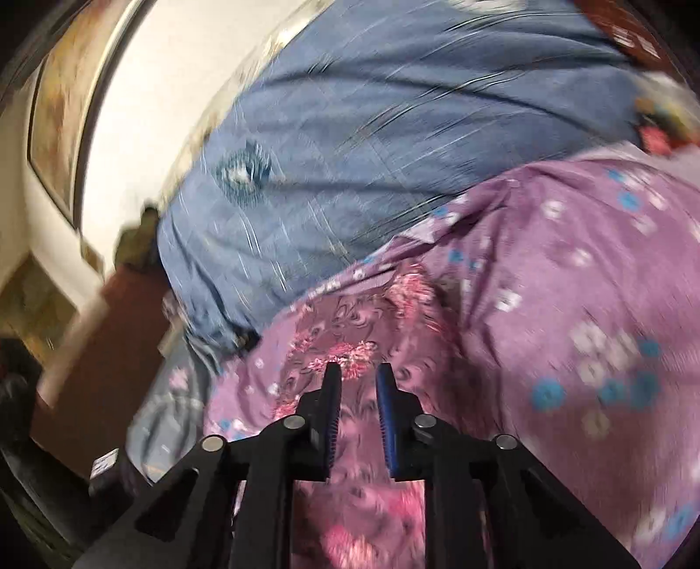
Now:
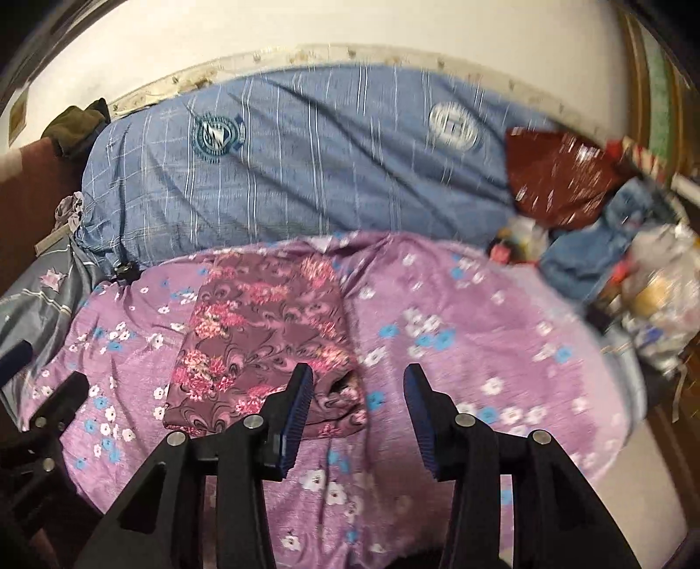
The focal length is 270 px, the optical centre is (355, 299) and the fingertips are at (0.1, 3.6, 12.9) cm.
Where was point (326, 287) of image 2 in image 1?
[419, 323]
